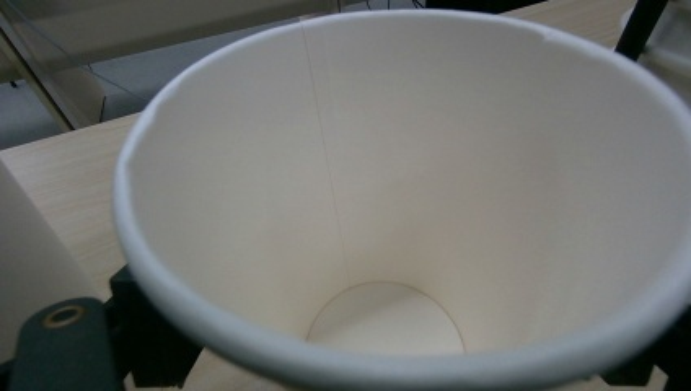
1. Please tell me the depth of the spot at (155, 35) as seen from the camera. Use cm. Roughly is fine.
138
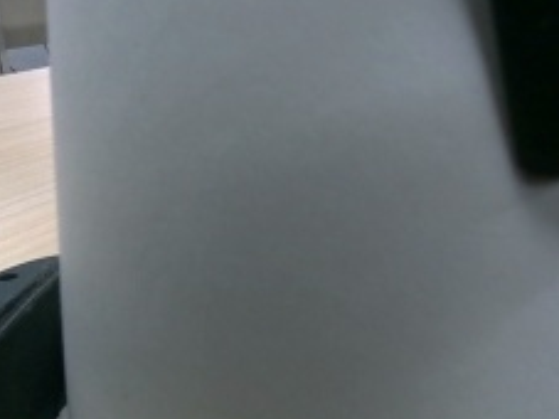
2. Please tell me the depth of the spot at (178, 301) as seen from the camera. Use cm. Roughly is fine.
6
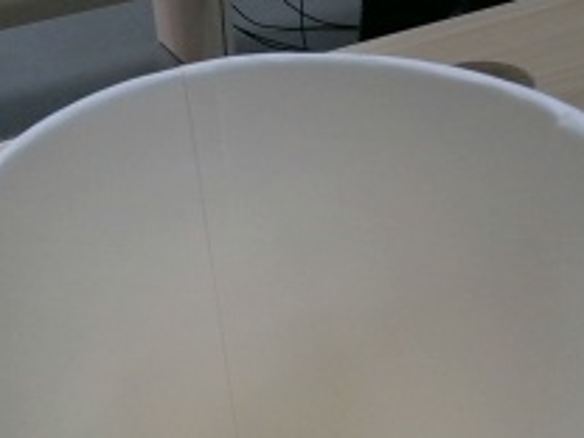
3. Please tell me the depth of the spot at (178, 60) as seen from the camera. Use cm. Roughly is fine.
199
